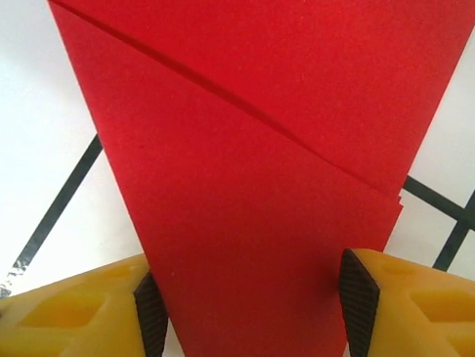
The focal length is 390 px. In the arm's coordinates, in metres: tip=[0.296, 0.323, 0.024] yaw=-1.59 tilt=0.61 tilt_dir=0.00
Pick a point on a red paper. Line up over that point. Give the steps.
Red paper: pixel (265, 40)
Going straight down, the gripper lands at: (255, 267)
Gap right in the picture ≈ 0.004 m
Gap up in the picture ≈ 0.059 m
Picture right, in the arm's axes = (cos(yaw), sin(yaw)) = (cos(-1.59), sin(-1.59)) = (-0.019, -1.000)
Picture up, in the arm's axes = (-sin(yaw), cos(yaw)) = (1.000, -0.019)
Move = gap right · picture right + gap up · picture up = 0.004 · (-0.019, -1.000) + 0.059 · (1.000, -0.019) = (0.059, -0.005) m
Target = tip + move = (0.296, 0.323) + (0.059, -0.005) = (0.355, 0.318) m
Distance to move = √(0.059² + (-0.005)²) = 0.059 m
Lined up before the move (within 0.02 m)? 0.059 ≥ 0.02, so no
